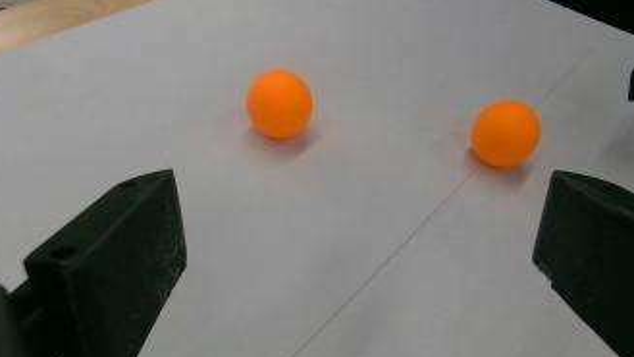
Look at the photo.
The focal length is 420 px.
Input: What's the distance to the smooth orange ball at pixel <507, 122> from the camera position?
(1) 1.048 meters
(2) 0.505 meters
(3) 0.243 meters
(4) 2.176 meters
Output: 3
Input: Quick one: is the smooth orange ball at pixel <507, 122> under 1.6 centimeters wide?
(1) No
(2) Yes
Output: 1
